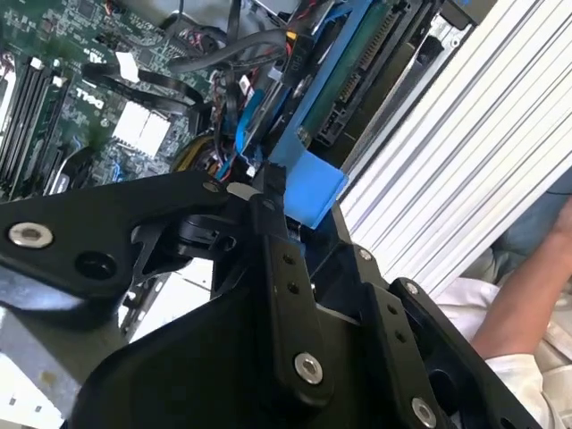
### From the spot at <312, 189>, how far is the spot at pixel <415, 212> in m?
~0.351 m

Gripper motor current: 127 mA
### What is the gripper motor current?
The gripper motor current is 127 mA.

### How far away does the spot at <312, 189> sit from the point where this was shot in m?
~0.136 m

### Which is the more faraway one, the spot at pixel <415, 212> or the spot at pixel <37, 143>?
the spot at pixel <415, 212>

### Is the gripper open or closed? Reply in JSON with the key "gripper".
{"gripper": "closed"}

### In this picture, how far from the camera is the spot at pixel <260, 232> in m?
~0.097 m

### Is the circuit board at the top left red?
No, the circuit board is green.

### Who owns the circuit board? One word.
Unknown

